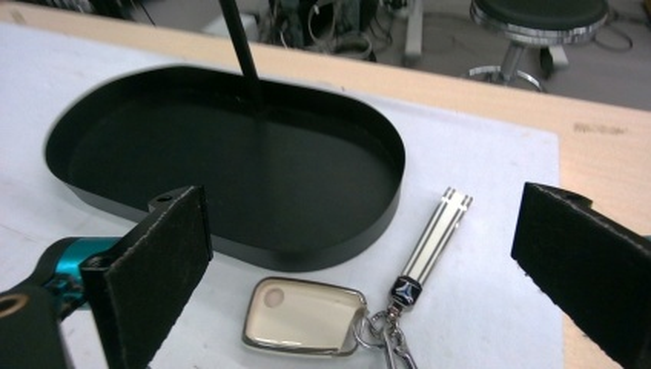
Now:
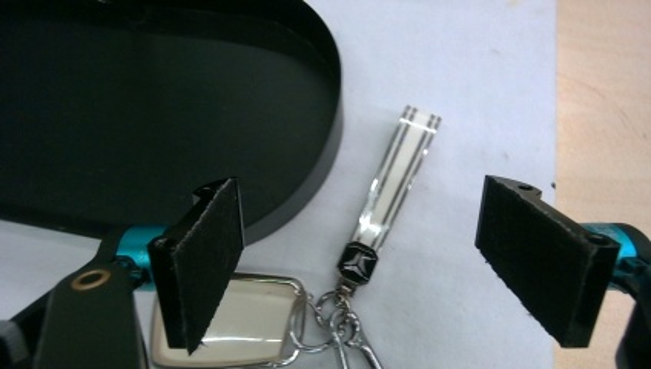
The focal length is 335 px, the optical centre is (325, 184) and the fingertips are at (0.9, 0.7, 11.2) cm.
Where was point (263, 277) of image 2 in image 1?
[335, 287]
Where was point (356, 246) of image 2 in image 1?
[405, 279]
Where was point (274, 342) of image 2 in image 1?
[338, 336]
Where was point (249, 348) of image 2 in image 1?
[318, 338]
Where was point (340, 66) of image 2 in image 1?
[404, 154]
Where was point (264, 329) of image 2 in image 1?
[332, 327]
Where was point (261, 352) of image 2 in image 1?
[328, 343]
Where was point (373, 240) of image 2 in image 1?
[419, 276]
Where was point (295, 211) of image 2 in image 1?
[359, 250]
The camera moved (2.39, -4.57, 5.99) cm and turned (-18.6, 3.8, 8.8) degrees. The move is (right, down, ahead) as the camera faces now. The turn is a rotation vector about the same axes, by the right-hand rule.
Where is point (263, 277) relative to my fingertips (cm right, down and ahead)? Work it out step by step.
Same point in image 1: (335, 287)
Lens distortion: small
Corrected for the turn = (335, 287) rotated by (18.6, -3.8, -8.8) degrees = (320, 175)
Disparity in y = 175 - 277 = -102 px
Pixels from centre = 175 - 184 = -9 px
Depth = (focal length · move down - pixels from centre · move ahead) / disparity = (335 · (-4.57) - (-9) · 5.99) / (-102) = (-1530.95 - (-53.91)) / (-102) = -1477.04 / (-102) = 14.5 cm
Right of the camera = (x - centre x) · depth / focal length = (263 - 325) · 14.5 / 335 = -2.7 cm
Down from the camera = (y - centre y) · depth / focal length = (277 - 184) · 14.5 / 335 = 4.0 cm
From the fingertips = (right, down, depth) - fingertips = (-2.7, 4.0, 14.5) - (0.9, 0.7, 11.2) = (-3.6, 3.3, 3.3) cm
Between the fingers? no
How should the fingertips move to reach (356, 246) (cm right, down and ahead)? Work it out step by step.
Same point in image 1: (405, 279)
Lens distortion: small
Corrected for the turn = (405, 279) rotated by (18.6, -3.8, -8.8) degrees = (384, 157)
Disparity in y = 157 - 246 = -89 px
Pixels from centre = 157 - 184 = -27 px
Depth = (focal length · move down - pixels from centre · move ahead) / disparity = (335 · (-4.57) - (-27) · 5.99) / (-89) = (-1530.95 - (-161.73)) / (-89) = -1369.22 / (-89) = 15.4 cm
Right of the camera = (x - centre x) · depth / focal length = (356 - 325) · 15.4 / 335 = 1.4 cm
Down from the camera = (y - centre y) · depth / focal length = (246 - 184) · 15.4 / 335 = 2.9 cm
From the fingertips = (right, down, depth) - fingertips = (1.4, 2.9, 15.4) - (0.9, 0.7, 11.2) = (0.5, 2.2, 4.2) cm
Between the fingers? no
